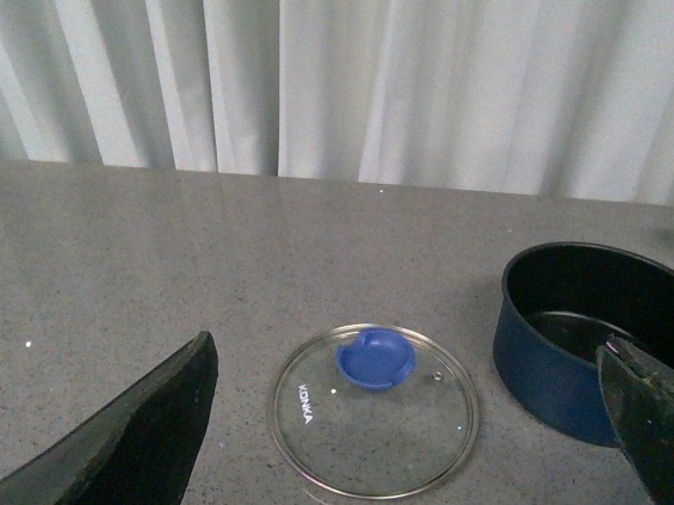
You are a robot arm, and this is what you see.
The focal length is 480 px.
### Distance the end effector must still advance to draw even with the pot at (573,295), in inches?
12.1

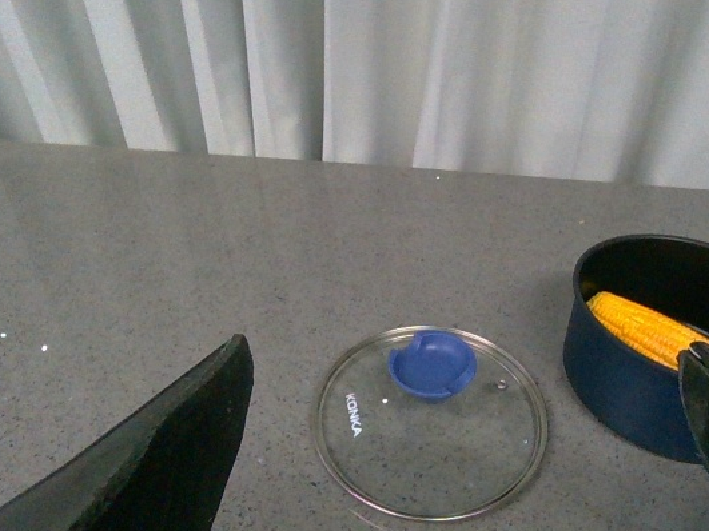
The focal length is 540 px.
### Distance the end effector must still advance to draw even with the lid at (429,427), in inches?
7.3

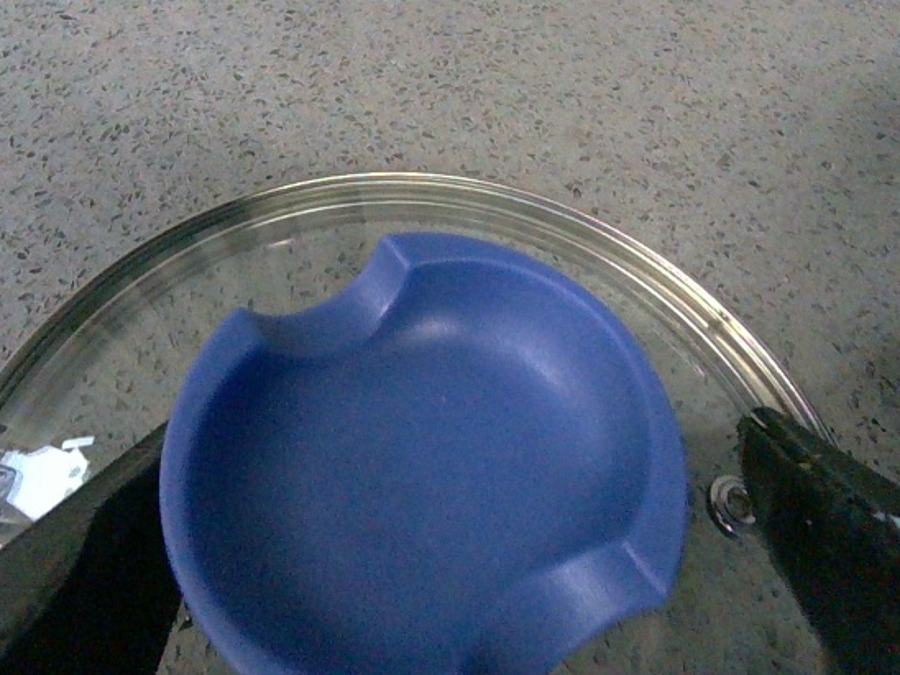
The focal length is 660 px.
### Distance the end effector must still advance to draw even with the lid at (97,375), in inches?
1.1

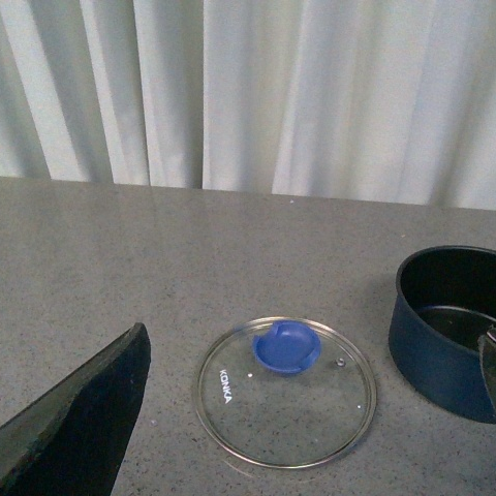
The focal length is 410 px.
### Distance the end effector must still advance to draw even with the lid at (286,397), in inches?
7.2

